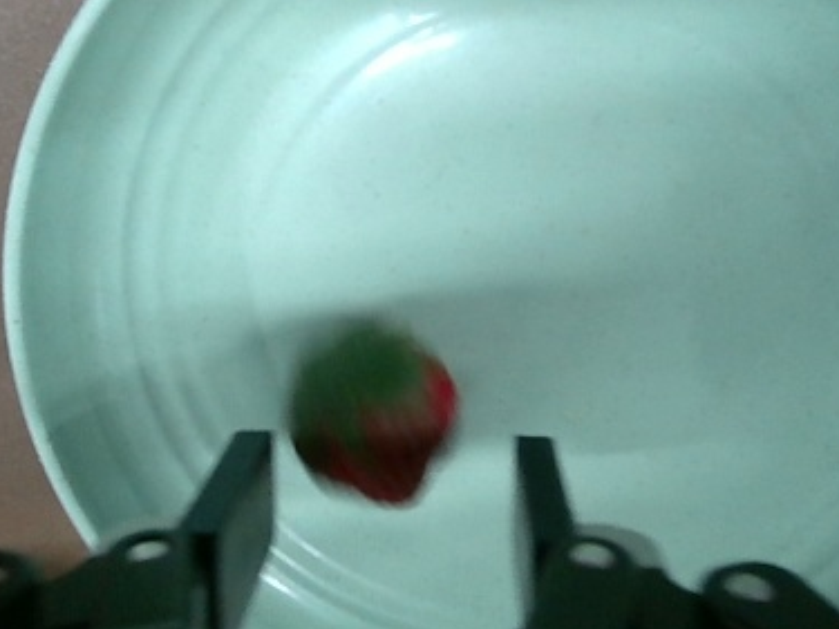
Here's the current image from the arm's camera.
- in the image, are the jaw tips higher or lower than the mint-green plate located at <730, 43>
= lower
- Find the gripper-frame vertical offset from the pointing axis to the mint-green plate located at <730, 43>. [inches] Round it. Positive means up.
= +3
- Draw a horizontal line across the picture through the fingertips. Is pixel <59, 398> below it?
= no
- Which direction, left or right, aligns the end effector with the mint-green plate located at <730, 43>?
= right
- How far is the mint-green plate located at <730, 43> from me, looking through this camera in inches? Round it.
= 6
